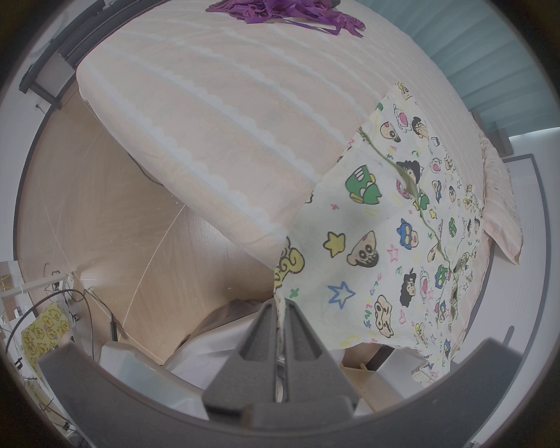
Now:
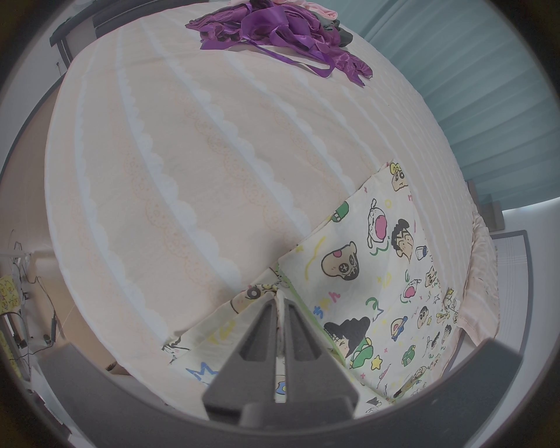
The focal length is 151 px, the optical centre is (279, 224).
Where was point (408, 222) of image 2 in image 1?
[420, 118]
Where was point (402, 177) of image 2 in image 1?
[407, 91]
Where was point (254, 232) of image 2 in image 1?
[342, 114]
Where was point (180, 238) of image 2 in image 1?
[306, 117]
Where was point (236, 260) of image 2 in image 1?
[339, 128]
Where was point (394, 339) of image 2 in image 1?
[437, 199]
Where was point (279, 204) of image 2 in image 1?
[349, 102]
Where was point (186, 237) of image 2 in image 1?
[310, 117]
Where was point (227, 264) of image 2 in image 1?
[336, 130]
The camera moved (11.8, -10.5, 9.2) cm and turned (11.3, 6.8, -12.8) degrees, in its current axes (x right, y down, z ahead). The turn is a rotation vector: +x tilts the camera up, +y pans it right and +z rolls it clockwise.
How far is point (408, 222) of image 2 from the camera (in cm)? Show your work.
In image 1: (420, 118)
Lens distortion: too large to triangulate
Estimated depth ≈ 18.1 cm
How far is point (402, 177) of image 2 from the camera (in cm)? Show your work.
In image 1: (407, 91)
Lens distortion: too large to triangulate
Estimated depth ≈ 18.0 cm
